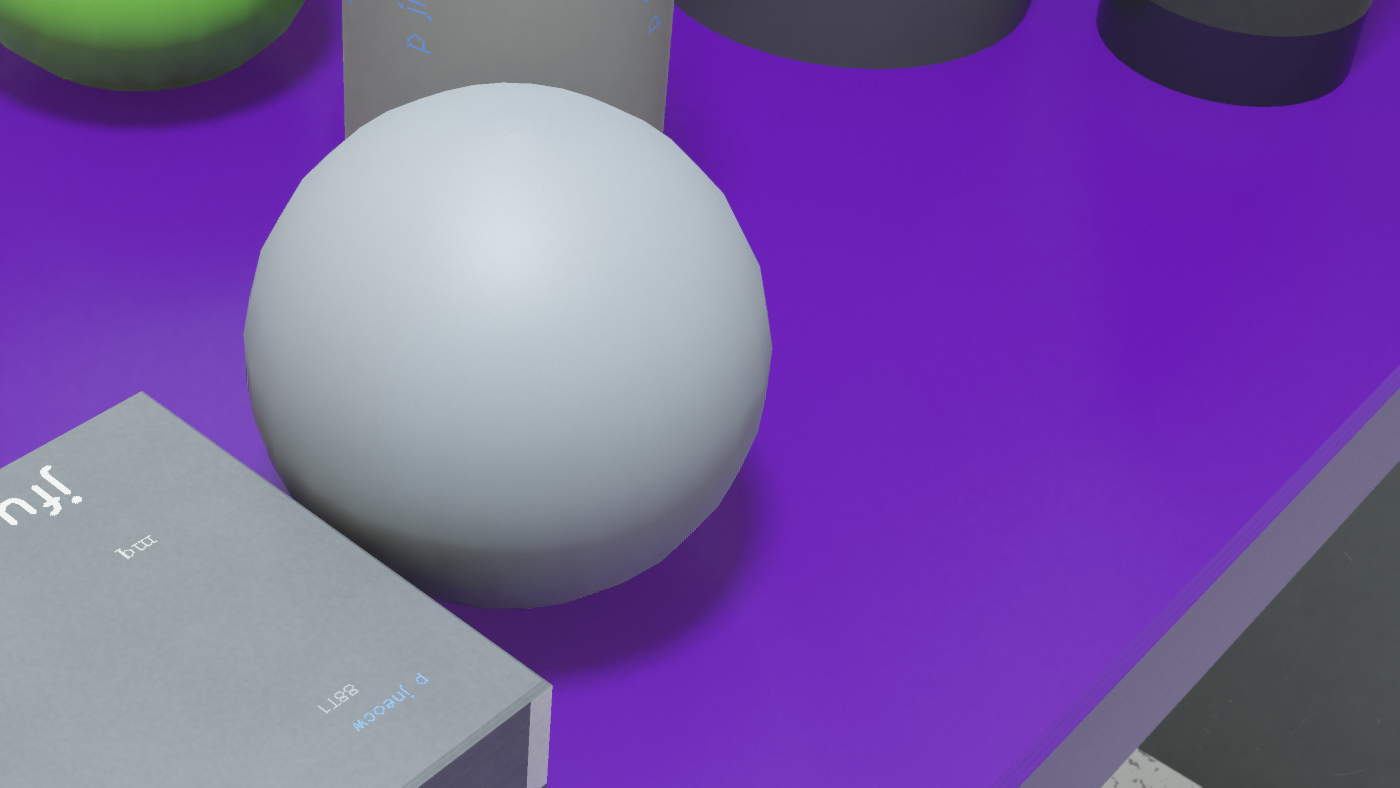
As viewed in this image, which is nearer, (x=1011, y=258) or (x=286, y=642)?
(x=286, y=642)

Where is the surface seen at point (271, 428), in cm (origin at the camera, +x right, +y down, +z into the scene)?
(-5.2, 0.4, 26.7)

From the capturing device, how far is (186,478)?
0.268 meters

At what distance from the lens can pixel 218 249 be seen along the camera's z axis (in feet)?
1.146

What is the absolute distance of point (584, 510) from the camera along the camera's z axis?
25.8 centimetres

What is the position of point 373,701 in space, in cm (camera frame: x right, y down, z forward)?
(-3.6, 3.4, 24.3)

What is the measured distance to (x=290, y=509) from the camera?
26.5cm

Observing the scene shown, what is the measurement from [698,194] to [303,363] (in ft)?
0.169

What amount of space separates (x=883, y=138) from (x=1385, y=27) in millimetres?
116

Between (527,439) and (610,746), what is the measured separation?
1.85 inches

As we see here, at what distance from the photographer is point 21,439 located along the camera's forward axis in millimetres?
311

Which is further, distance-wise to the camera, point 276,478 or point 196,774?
point 276,478

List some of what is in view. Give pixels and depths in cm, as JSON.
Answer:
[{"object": "ball", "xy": [508, 344], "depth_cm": 25.0}]

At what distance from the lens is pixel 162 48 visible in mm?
357

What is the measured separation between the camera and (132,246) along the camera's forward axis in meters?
0.348

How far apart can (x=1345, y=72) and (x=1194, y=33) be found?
0.114 feet

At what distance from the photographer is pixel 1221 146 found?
0.397 meters

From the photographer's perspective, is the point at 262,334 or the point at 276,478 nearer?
the point at 262,334
